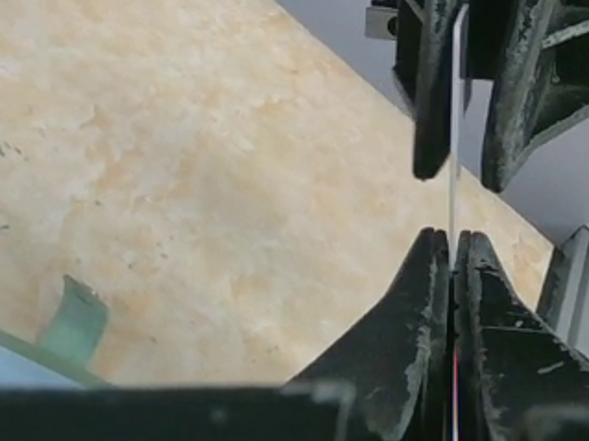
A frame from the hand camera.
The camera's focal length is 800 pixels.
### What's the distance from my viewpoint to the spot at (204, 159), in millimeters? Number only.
513

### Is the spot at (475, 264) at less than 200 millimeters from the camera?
yep

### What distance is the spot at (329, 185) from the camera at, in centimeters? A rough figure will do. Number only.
57

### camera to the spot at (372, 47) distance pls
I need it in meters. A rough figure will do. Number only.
0.77

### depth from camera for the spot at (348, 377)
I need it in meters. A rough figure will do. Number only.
0.08

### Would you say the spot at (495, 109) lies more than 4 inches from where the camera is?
yep

